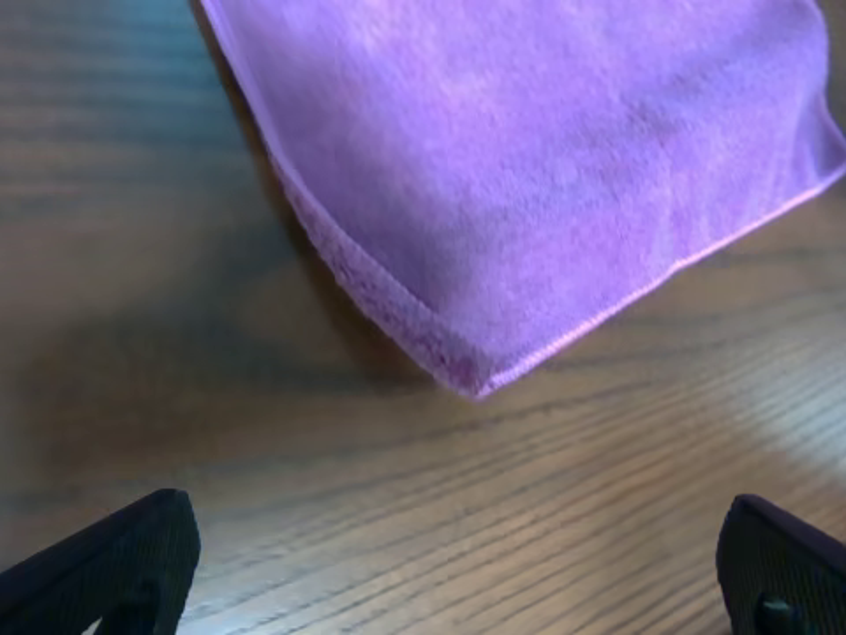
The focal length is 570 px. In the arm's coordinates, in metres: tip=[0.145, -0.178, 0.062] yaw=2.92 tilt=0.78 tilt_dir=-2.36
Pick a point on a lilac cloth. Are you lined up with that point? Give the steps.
Lilac cloth: at (531, 147)
Where the gripper would land if it went straight down: (324, 481)
Offset right in the picture: about 0.065 m
Offset up in the picture: about 0.111 m
Picture right, in the arm's axes = (cos(yaw), sin(yaw)) = (cos(2.92), sin(2.92)) = (-0.976, 0.220)
Picture up, in the arm's axes = (-sin(yaw), cos(yaw)) = (-0.220, -0.976)
Move = offset right * picture right + offset up * picture up = 0.065 * (-0.976, 0.220) + 0.111 * (-0.220, -0.976) = (-0.088, -0.094) m
New position = tip + move = (0.145, -0.178) + (-0.088, -0.094) = (0.057, -0.272) m
Length of the move = sqrt((-0.088)^2 + (-0.094)^2) = 0.129 m
Lined up (within 0.02 m)? 0.129 >= 0.02, so no
